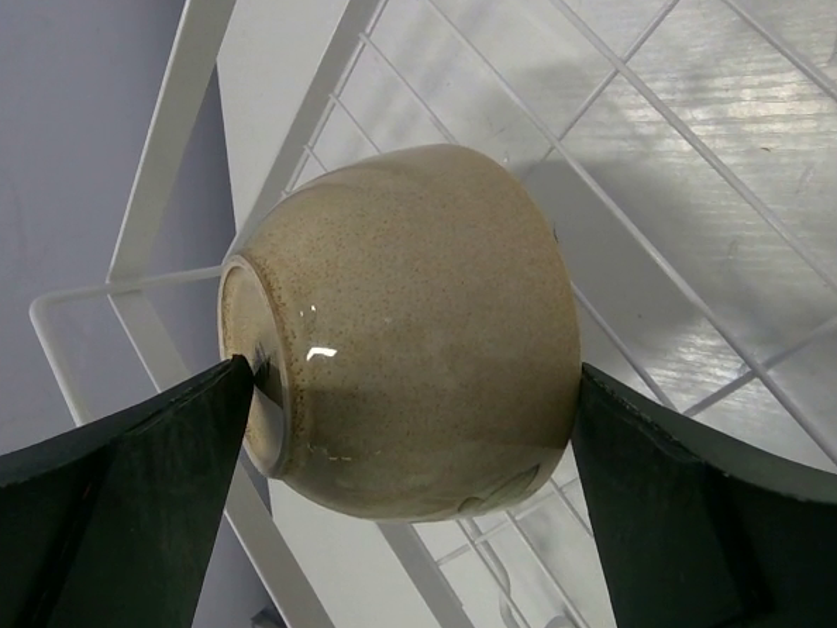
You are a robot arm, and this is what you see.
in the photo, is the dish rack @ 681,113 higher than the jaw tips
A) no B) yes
B)
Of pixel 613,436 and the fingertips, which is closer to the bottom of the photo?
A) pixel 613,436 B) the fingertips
A)
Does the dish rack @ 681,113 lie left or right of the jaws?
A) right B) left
A)
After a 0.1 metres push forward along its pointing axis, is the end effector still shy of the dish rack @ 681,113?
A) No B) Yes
A)
